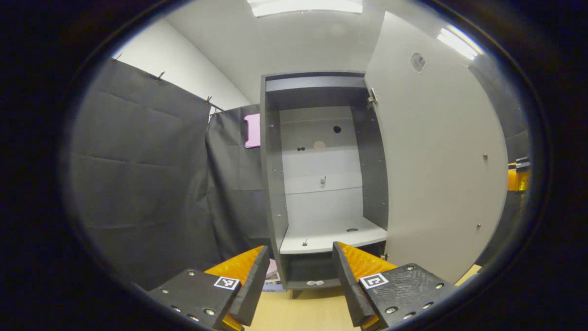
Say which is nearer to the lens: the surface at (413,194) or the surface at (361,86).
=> The surface at (413,194).
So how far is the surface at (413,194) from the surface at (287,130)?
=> Somewhere around 0.623 m.
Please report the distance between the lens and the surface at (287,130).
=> About 0.747 m.
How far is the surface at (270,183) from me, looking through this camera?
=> It's roughly 0.441 m from the lens.
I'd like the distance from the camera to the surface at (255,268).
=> About 0.090 m from the camera.
